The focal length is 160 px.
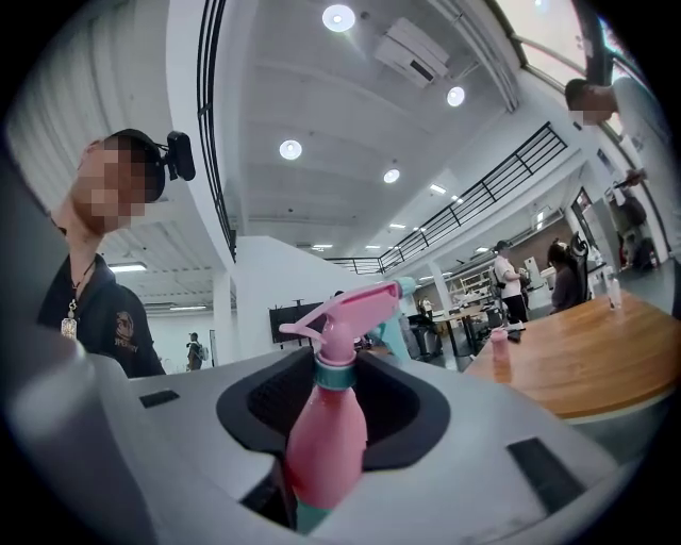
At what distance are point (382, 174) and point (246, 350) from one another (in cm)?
579.5

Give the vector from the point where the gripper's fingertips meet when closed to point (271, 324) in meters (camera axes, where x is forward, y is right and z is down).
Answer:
(2.728, -1.239, 0.958)

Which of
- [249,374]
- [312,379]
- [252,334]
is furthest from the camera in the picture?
[252,334]

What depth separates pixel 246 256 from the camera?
3.143 m

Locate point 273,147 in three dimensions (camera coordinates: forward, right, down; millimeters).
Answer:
(3236, -1568, -3030)

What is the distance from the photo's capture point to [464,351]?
2.242 meters

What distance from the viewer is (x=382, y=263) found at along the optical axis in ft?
21.074

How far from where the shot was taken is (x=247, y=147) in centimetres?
300.9

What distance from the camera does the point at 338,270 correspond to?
3964 millimetres

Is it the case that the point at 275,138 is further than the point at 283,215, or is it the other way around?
the point at 283,215

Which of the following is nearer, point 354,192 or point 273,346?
point 273,346

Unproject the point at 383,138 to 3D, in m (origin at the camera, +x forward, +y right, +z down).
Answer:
(3.404, 1.184, -3.414)

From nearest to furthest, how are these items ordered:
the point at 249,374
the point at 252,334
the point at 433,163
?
the point at 249,374
the point at 252,334
the point at 433,163

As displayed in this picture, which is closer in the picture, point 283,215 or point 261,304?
point 261,304

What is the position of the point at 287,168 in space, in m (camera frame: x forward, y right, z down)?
(3.916, -1.383, -2.820)

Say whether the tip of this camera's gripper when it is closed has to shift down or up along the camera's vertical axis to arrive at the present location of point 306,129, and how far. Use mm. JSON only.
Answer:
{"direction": "up", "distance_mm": 3312}

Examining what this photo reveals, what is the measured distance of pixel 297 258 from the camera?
11.789 ft

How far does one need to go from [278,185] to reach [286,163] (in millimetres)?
771

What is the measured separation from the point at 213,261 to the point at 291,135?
3276 mm

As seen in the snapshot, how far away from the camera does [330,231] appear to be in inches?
242.21

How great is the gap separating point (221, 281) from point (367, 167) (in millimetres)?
4768

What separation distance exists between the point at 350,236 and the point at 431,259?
10.894 feet

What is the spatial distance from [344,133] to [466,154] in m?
3.681

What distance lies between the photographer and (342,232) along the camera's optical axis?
20.870 ft

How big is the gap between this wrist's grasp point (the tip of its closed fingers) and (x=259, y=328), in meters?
3.231

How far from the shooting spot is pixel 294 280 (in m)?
3.383

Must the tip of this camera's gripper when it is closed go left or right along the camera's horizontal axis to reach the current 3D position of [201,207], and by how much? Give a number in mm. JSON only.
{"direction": "left", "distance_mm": 1271}
